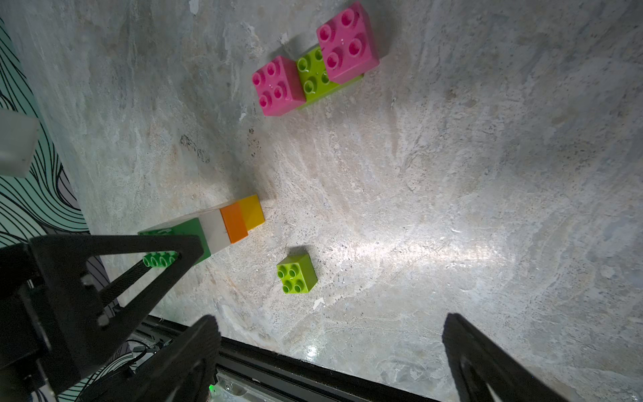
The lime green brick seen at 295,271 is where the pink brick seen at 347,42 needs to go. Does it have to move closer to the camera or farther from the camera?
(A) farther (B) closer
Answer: A
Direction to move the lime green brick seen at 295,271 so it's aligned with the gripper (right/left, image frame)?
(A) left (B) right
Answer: B
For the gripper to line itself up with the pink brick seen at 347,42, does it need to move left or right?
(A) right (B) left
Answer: A
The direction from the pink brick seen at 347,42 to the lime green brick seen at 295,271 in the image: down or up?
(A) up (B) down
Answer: B
